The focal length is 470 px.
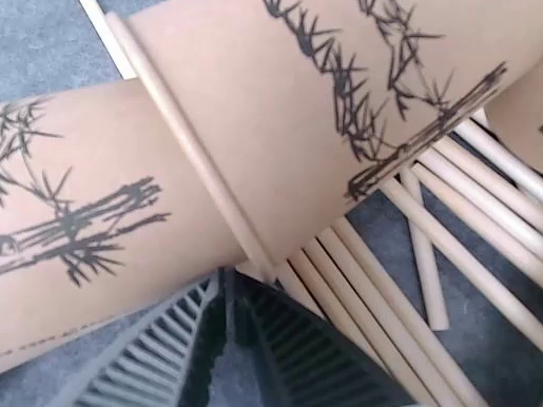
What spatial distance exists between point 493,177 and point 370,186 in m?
0.059

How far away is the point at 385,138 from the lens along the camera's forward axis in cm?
10.8

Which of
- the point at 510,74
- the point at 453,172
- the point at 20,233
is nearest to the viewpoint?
the point at 20,233

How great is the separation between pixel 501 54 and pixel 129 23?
84mm

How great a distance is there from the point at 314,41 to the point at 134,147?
43 millimetres

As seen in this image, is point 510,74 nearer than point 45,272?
No

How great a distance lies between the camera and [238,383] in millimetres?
148

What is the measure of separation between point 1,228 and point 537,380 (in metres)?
0.148

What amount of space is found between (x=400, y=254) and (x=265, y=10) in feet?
0.290

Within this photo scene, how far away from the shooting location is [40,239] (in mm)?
95

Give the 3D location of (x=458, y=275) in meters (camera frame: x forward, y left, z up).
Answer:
(0.151, -0.059, -0.023)

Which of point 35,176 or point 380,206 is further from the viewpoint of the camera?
point 380,206

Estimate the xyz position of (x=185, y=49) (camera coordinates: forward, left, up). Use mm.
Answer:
(97, 18, 31)

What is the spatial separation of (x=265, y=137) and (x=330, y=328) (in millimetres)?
44

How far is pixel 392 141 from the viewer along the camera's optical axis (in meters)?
0.110

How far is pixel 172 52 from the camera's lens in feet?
0.316

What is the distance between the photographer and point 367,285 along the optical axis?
5.77 inches

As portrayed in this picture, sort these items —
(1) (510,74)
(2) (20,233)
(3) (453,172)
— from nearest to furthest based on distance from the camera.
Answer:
(2) (20,233) → (1) (510,74) → (3) (453,172)

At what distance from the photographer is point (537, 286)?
150 millimetres

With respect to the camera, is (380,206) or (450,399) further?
(380,206)

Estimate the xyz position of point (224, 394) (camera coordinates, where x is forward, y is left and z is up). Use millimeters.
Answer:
(147, 15, -59)

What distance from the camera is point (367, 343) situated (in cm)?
14.5

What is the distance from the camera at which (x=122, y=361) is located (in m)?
0.090
